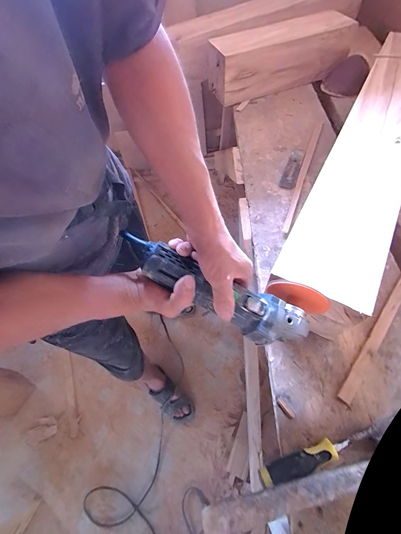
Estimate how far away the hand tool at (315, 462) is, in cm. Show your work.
Edges: (260, 480), (370, 432)
Actual size parallel to the image plane ≈ 18.7 cm
Size in pixels = √((370 − 260)² + (480 − 432)²) = 120 px
Focal length ≈ 240 px
Distance from the camera = focal length × actual size / size in pixels = 240 × 18.7 / 120 = 37.4 cm
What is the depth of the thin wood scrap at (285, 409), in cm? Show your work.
Edges: (277, 398), (294, 418)
Actual size parallel to the image plane ≈ 4.5 cm
Size in pixels = √((294 − 277)² + (418 − 398)²) = 26 px
Distance from the camera = focal length × actual size / size in pixels = 240 × 4.5 / 26 = 41.5 cm
